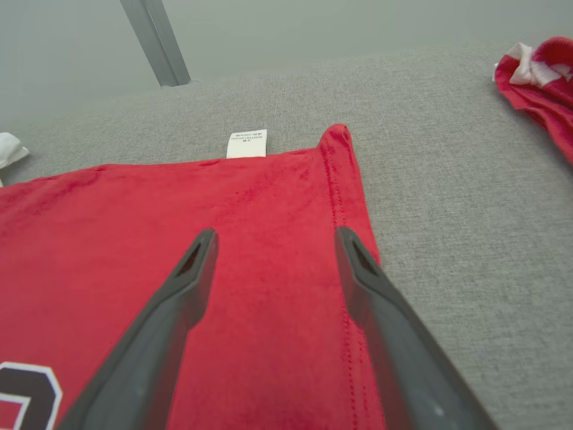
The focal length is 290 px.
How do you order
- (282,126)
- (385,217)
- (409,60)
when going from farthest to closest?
(409,60) > (282,126) > (385,217)

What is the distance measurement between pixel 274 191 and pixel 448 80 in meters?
0.18

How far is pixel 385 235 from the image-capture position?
0.506 feet

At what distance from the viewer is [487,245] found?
0.477ft

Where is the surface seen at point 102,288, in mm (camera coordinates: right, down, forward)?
(-98, 39, 151)

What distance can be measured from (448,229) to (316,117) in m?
0.12

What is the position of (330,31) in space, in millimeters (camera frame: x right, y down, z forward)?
(83, -340, 550)

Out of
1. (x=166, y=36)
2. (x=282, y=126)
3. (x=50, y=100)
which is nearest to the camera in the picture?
(x=282, y=126)

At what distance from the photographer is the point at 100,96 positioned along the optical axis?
0.64 meters

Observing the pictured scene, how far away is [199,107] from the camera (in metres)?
0.27

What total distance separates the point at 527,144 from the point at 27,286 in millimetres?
308

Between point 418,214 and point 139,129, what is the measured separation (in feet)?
0.76

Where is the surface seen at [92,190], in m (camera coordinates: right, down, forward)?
(-0.134, -0.017, 0.195)

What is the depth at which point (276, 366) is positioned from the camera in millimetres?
120

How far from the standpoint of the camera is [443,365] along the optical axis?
6.3cm

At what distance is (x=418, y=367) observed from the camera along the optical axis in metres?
0.06

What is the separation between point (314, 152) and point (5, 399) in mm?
206

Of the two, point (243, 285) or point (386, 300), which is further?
point (243, 285)

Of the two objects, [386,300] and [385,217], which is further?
[385,217]

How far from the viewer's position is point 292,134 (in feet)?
0.71

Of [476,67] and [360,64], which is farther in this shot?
[360,64]

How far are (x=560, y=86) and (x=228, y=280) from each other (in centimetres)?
23.8

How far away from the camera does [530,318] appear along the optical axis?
125 millimetres
